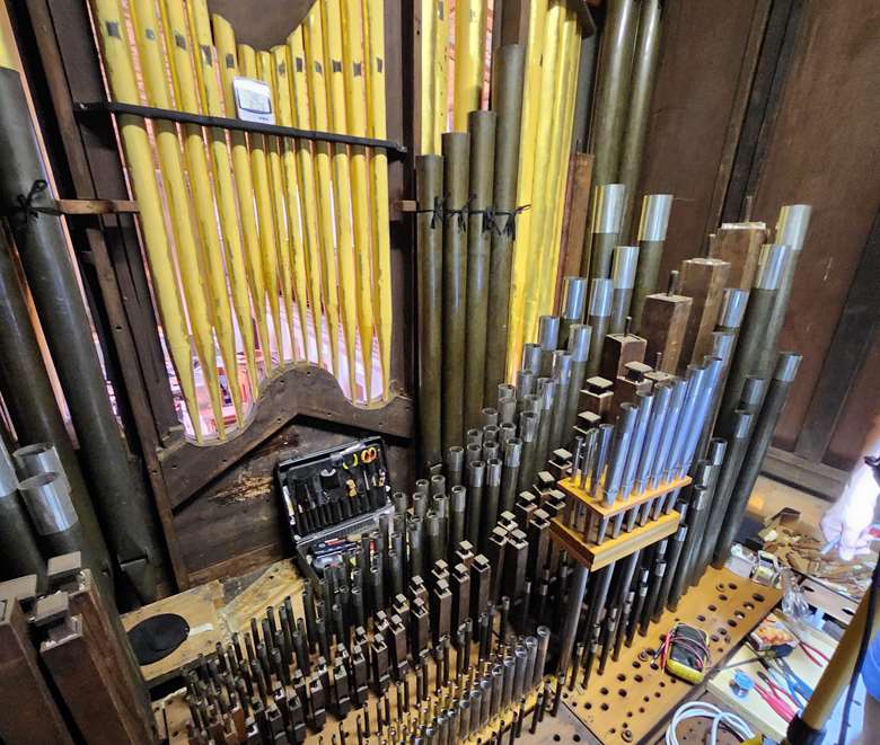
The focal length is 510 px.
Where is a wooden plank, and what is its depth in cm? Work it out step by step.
Location: (274, 417)
Edges: (161, 467), (398, 395)
Span in pixels = sqrt((398 - 161)^2 + (467 - 395)^2) = 248 px
Physical span ≈ 70.2 cm
Depth = focal length * physical span / span in pixels = 510 * 70.2 / 248 = 144.4 cm
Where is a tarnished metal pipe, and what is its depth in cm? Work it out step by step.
Location: (502, 203)
Edges: (489, 399), (512, 44)
Span in pixels = sqrt((512 - 489)^2 + (399 - 44)^2) = 356 px
Physical span ≈ 105.1 cm
Depth = focal length * physical span / span in pixels = 510 * 105.1 / 356 = 150.6 cm
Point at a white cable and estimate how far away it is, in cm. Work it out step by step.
Location: (710, 715)
Edges: (670, 721), (750, 727)
Span in pixels = sqrt((750 - 670)^2 + (727 - 721)^2) = 80 px
Physical span ≈ 17.1 cm
Depth = focal length * physical span / span in pixels = 510 * 17.1 / 80 = 109.0 cm
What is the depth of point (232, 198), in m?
1.24
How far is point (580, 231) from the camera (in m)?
1.94
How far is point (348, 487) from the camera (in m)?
1.55
